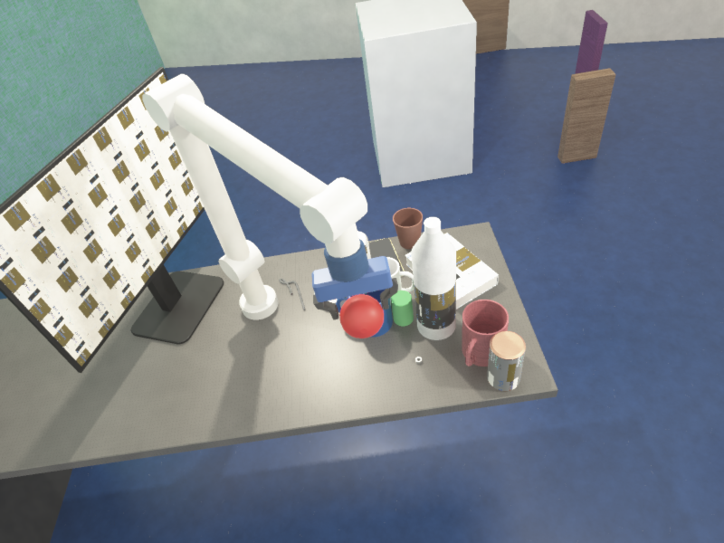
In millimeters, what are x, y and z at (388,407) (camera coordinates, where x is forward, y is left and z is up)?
(1053, -55, -279)

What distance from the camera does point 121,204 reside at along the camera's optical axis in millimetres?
1090

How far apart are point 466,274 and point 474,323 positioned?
6.00 inches

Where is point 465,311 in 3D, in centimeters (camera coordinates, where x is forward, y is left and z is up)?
(106.5, -21.5, -8.3)

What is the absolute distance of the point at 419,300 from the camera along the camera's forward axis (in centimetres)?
108.2

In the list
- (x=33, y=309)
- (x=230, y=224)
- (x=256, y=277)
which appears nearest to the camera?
(x=33, y=309)

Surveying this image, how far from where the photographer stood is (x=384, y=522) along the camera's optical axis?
1674 mm

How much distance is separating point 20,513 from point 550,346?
1.956 meters

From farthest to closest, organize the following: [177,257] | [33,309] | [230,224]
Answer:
[177,257], [230,224], [33,309]

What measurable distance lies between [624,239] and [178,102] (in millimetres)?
2173

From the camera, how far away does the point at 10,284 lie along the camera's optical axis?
0.874 metres

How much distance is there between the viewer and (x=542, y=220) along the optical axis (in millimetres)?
2556

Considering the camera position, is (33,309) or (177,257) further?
(177,257)

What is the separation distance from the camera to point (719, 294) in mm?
2117

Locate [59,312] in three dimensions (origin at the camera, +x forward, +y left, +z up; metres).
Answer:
(0.975, 0.574, -0.078)

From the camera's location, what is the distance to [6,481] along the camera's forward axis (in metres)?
1.622

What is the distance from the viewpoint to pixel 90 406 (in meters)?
1.150

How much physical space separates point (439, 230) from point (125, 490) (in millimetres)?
1605

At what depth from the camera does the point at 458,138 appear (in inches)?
107.20

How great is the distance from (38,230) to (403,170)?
2138mm

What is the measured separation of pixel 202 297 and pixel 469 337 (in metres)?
0.695

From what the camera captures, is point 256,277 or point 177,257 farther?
point 177,257

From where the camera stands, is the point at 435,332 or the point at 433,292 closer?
the point at 433,292
